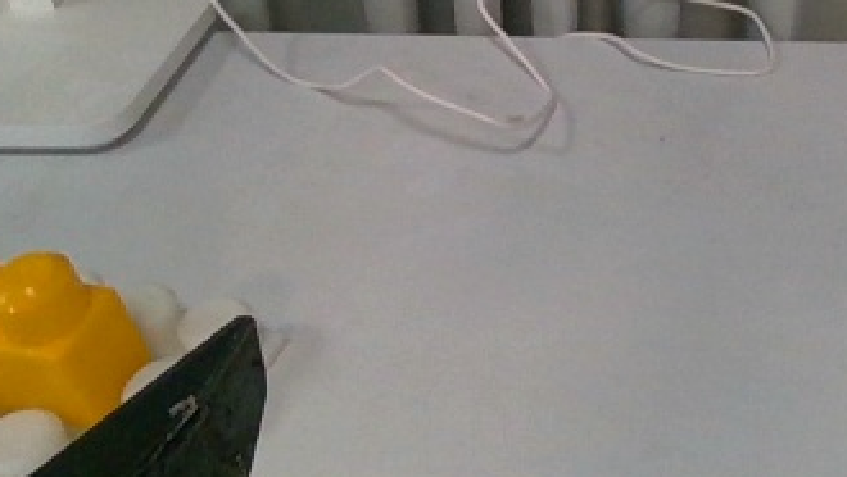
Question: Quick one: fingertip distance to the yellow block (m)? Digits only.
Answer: 0.276

